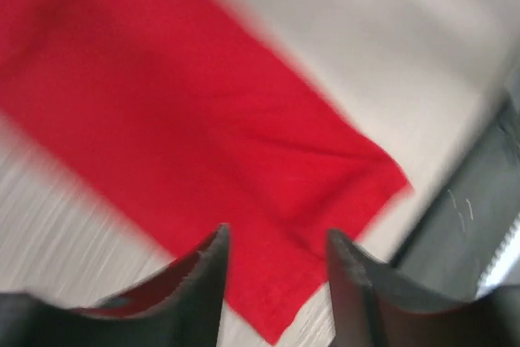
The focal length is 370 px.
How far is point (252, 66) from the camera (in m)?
0.359
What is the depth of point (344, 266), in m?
0.106
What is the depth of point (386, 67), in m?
0.388
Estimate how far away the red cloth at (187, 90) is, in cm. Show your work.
True size ≈ 21.2 cm
Endpoints: (100, 192), (242, 27)
Size in the image = √((242 - 100)² + (192 - 27)²) = 218 px
Distance from the camera = focal length · true size / size in the image = 370 · 21.2 / 218 = 36.0 cm
